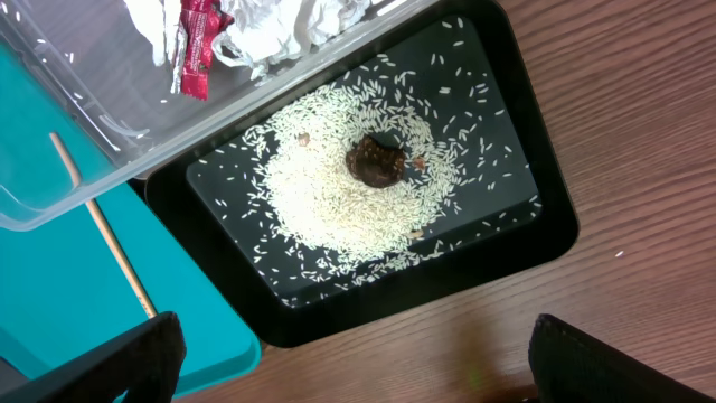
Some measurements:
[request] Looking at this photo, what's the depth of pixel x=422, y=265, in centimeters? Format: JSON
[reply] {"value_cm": 31.4}
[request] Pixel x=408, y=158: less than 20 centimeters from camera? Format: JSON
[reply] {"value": false}
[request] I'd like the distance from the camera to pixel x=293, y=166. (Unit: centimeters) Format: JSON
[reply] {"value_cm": 28.4}
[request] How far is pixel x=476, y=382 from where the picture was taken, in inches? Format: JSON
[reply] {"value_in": 14.7}
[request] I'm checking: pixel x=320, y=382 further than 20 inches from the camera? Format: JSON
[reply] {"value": false}
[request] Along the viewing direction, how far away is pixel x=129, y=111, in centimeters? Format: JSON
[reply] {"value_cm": 27.5}
